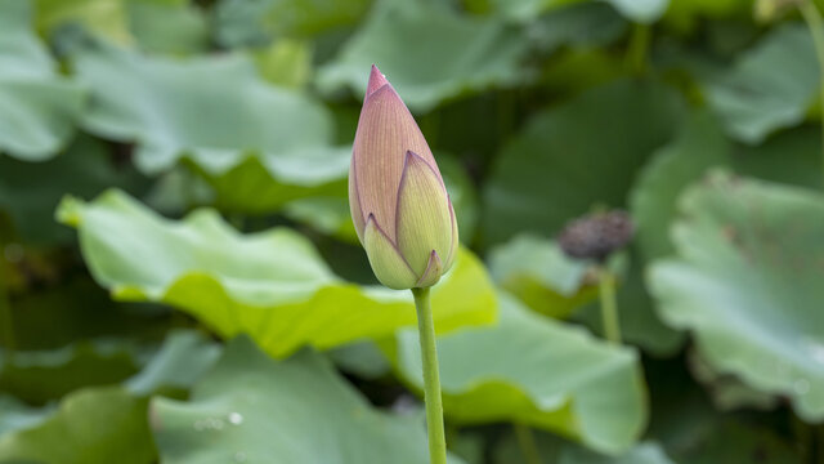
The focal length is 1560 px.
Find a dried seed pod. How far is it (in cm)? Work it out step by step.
Location: (596, 235)
Opposite edges: (560, 245), (632, 224)
Size in pixels = √((632 - 560)² + (245 - 224)²) = 75 px
Real size ≈ 6.8 cm
Distance from the camera = focal length × real size / size in pixels = 1560 × 6.8 / 75 = 141.4 cm
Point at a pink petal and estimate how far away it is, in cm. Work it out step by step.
Location: (384, 151)
Opposite edges: (379, 71), (389, 237)
Size in pixels = √((389 - 379)² + (237 - 71)²) = 166 px
Real size ≈ 8.8 cm
Distance from the camera = focal length × real size / size in pixels = 1560 × 8.8 / 166 = 82.7 cm
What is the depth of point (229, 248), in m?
1.31
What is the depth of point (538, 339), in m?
1.39
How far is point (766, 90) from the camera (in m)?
1.85
